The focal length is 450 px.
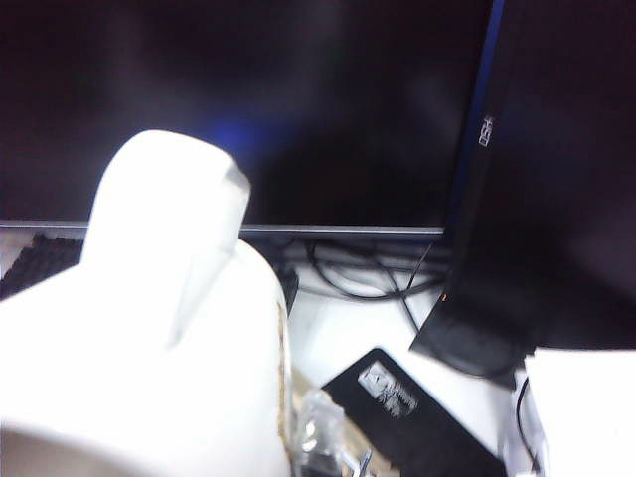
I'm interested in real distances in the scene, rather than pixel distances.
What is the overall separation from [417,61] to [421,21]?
0.115 feet

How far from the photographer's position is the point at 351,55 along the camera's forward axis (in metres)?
0.421

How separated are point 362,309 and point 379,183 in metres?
0.219

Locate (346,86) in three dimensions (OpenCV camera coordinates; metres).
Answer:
(0.022, -0.147, 0.443)

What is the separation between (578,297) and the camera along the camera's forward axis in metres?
0.504

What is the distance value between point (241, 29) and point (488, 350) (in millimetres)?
482

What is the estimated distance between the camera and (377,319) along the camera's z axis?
649mm

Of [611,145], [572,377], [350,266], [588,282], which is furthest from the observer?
[350,266]

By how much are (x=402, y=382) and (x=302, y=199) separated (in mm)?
264

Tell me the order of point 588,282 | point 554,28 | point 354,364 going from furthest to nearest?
point 354,364 → point 588,282 → point 554,28

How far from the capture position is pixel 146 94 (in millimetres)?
458

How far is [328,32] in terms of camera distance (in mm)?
408

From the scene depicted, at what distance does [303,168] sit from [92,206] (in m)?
0.270

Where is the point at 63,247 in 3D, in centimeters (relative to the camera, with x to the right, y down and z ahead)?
(-40.4, 1.7, 70.5)

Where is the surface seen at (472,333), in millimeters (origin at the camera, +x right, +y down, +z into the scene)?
(202, 131, 617)

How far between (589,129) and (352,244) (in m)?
0.420

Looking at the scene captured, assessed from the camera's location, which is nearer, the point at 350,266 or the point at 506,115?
the point at 506,115

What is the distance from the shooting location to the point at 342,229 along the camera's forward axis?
570 mm

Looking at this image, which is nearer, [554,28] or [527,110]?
[554,28]

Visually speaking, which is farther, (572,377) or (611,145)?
(572,377)

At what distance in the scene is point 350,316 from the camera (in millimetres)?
652

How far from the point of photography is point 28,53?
43.2cm

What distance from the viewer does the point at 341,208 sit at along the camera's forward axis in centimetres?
54.8
